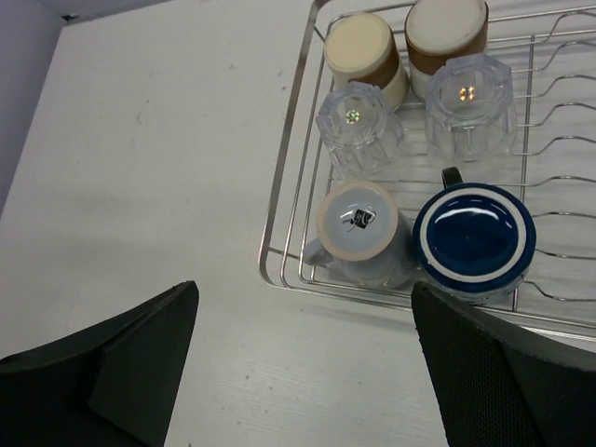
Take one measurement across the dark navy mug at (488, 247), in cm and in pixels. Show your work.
Actual span ≈ 8.2 cm
Edge pixels: (420, 211), (527, 268)
Span in pixels = √((527 - 420)² + (268 - 211)²) = 121 px
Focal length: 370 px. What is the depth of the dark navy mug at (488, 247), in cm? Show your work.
Depth = focal length × actual span / span in pixels = 370 × 8.2 / 121 = 25.1 cm
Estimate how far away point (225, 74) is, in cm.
54.8
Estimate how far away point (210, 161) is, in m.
0.517
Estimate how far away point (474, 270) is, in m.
0.252
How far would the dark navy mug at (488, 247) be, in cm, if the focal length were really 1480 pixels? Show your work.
Depth = focal length × actual span / span in pixels = 1480 × 8.2 / 121 = 100.3 cm
